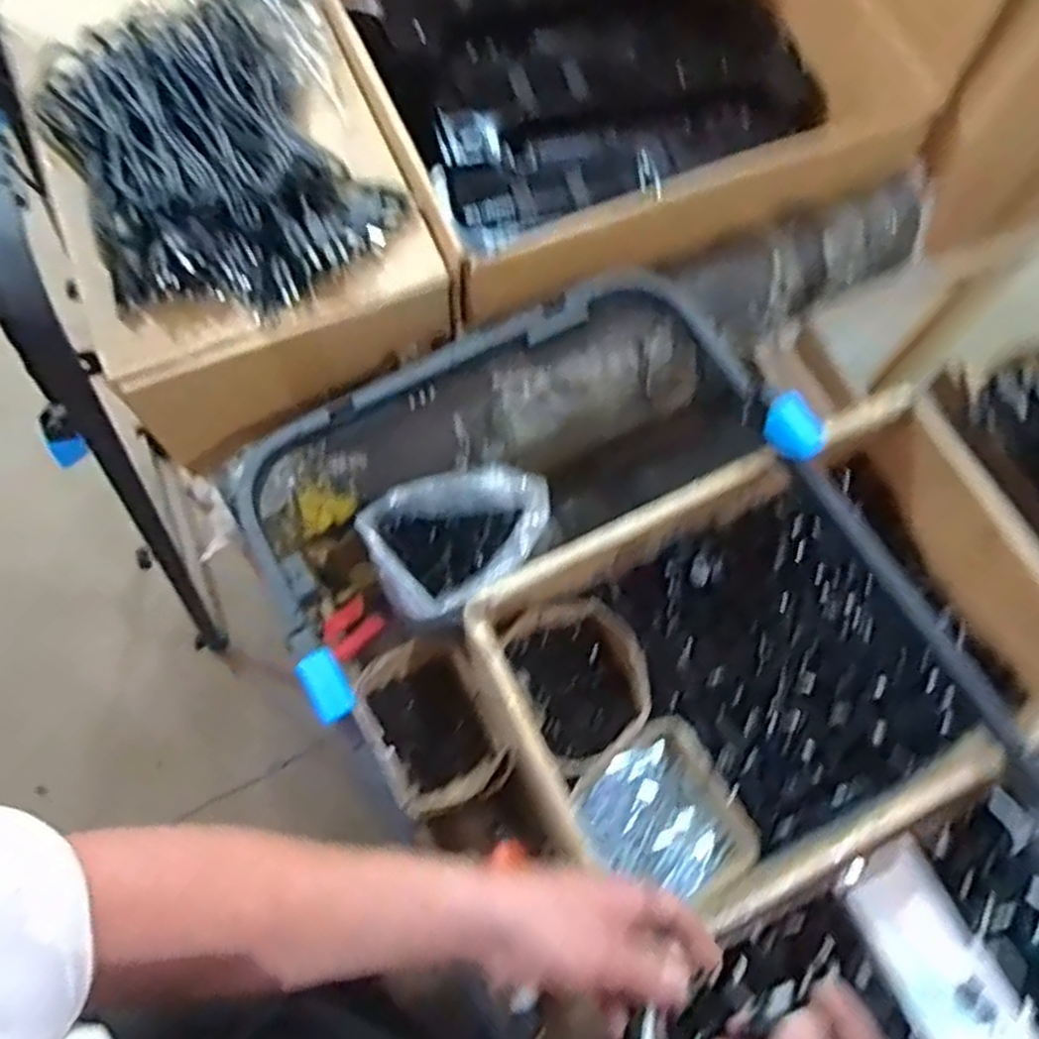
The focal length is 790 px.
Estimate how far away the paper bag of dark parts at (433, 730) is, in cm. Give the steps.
Opposite edges: (390, 649), (468, 803)
True span ≈ 18.5 cm
Span in pixels = √((468 - 390)² + (803 - 649)²) = 173 px
Distance = focal length · true span / span in pixels = 790 · 18.5 / 173 = 84.5 cm
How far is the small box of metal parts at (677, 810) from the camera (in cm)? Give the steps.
Opposite edges: (616, 749), (709, 896)
True span ≈ 17.2 cm
Span in pixels = √((709 - 616)² + (896 - 749)²) = 174 px
Distance = focal length · true span / span in pixels = 790 · 17.2 / 174 = 78.1 cm
